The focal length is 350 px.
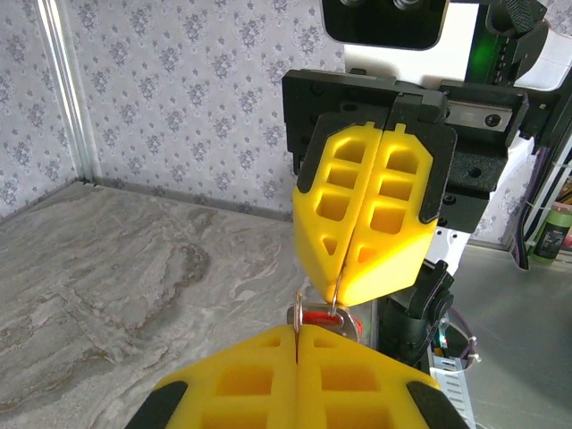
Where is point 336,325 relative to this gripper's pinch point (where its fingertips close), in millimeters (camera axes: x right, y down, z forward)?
(14, 1, 21)

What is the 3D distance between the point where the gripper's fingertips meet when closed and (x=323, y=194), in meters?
0.054

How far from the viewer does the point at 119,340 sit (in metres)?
0.476

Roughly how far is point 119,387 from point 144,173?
0.581m

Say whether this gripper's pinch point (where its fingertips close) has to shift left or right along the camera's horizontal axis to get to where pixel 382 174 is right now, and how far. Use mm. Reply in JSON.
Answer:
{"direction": "right", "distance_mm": 31}

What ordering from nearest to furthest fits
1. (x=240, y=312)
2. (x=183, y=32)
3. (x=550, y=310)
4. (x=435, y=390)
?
(x=435, y=390)
(x=240, y=312)
(x=550, y=310)
(x=183, y=32)

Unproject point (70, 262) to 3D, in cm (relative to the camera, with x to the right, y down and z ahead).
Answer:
(-37.9, 8.1, 59.9)

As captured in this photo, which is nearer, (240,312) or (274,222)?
(240,312)

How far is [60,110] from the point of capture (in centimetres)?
79.4

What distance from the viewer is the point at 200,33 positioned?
2.252 feet

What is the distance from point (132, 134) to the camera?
832 mm

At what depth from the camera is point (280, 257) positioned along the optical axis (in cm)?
65.9

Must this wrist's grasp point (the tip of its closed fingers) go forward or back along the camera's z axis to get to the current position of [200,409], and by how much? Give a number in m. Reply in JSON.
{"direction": "back", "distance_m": 0.035}

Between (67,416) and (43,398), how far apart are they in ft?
0.139

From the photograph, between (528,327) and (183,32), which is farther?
(183,32)

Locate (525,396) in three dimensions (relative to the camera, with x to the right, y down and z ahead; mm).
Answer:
(309, 238, 456)

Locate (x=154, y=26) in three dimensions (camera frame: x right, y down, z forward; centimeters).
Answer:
(-27.4, -38.0, 69.8)

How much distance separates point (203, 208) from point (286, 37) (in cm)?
39.3

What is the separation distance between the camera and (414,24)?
125 millimetres

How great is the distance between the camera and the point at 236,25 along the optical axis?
66.5 centimetres

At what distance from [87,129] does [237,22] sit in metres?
0.460

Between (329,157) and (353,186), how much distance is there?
0.014m

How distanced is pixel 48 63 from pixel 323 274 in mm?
893

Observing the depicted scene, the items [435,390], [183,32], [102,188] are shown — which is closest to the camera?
[435,390]

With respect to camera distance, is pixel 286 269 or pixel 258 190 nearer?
pixel 286 269

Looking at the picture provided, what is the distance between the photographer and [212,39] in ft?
2.254

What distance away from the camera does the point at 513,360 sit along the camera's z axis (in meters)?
0.501
